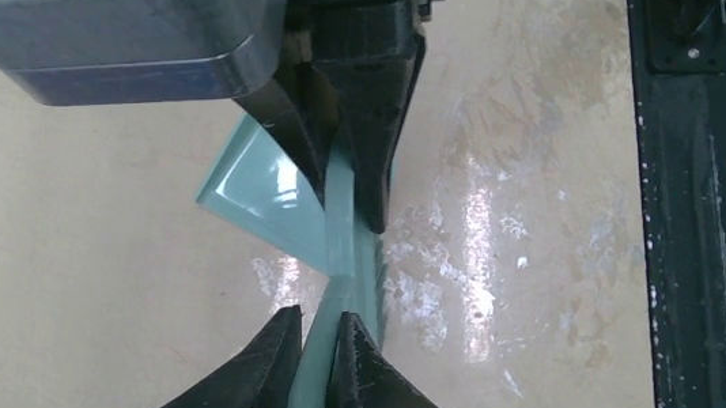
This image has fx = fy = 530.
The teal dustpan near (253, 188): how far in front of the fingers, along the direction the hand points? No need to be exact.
Around 26 cm forward.
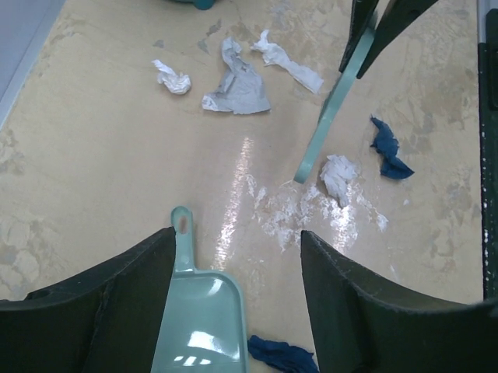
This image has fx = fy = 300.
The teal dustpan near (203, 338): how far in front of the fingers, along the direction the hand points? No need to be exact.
Around 3 cm forward.
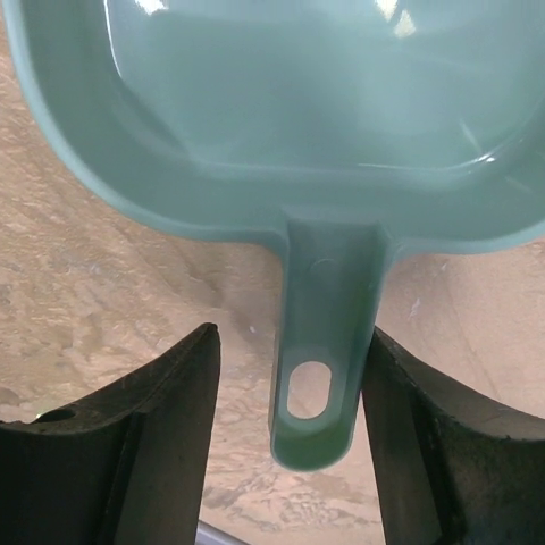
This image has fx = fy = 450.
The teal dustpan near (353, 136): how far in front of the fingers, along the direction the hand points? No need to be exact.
Around 3 cm forward.
